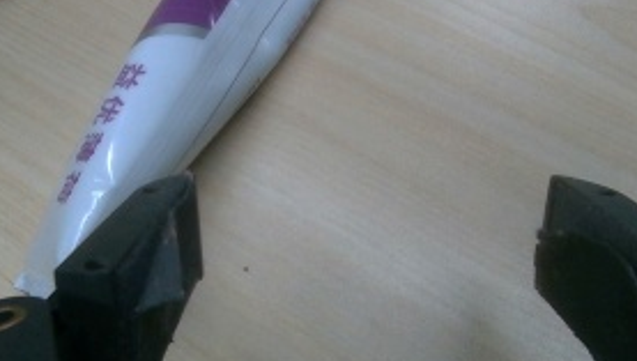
**Question:** Compute the depth of the tube at (182,77) in camera coordinates.
**Answer:** 12.4 cm.

**Question:** In this picture, how far from the camera is point (451,300)?
**Answer:** 12.8 cm.

**Question:** Is point (274,320) set back farther from the camera than point (523,8)?
**Answer:** No.

**Question:** Tell me how far into the scene point (364,348) sits, measured from the camera.
**Answer:** 12.3 cm.

**Question:** Based on this photo, what's the distance between the tube at (182,77) and point (274,320)?
**Answer:** 6.5 cm.

**Question:** the depth at point (502,313)?
**Answer:** 12.6 cm.

